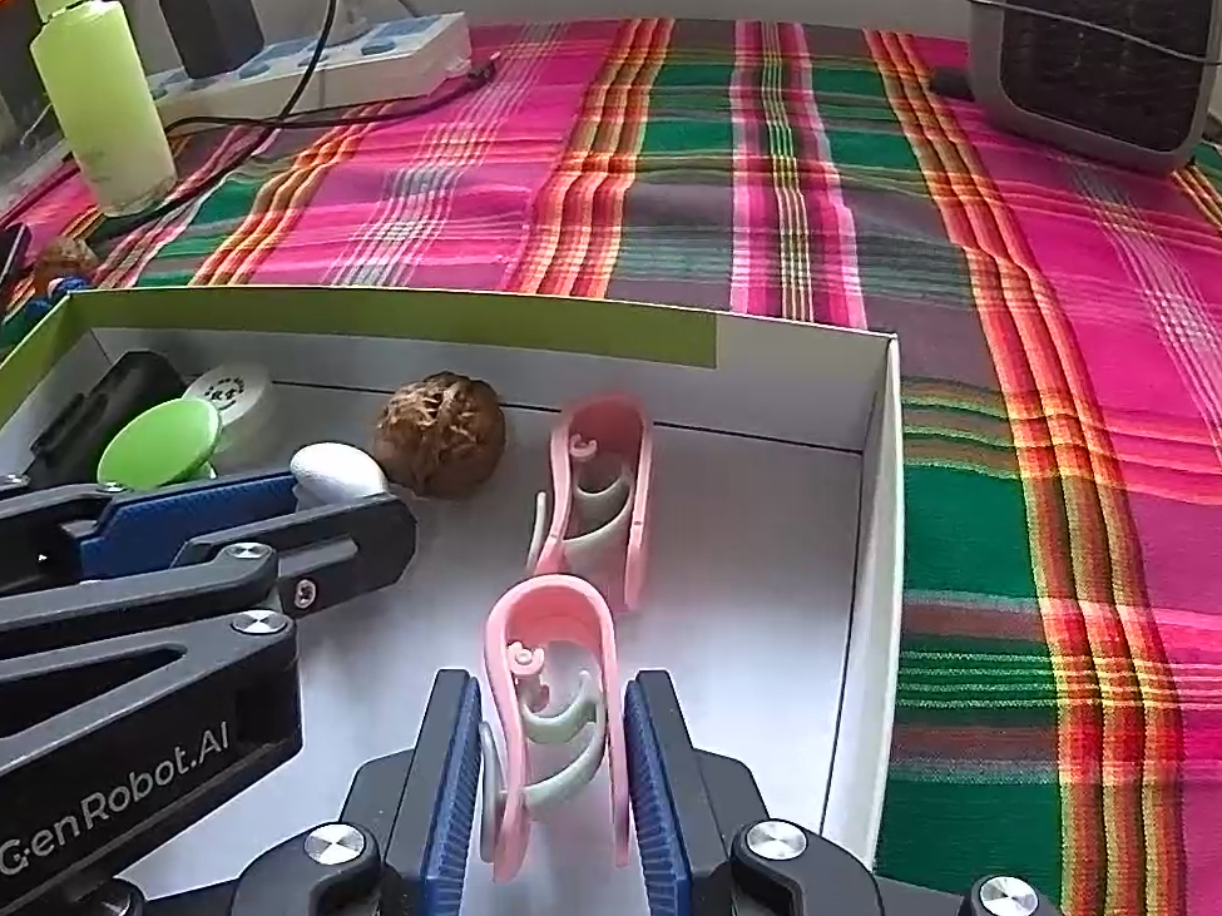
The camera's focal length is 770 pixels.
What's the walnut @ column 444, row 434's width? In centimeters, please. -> 2.9 cm
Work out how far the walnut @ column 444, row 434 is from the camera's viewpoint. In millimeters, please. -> 161 mm
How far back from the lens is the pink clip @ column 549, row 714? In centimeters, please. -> 11.8 cm
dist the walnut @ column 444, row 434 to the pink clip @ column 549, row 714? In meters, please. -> 0.067 m
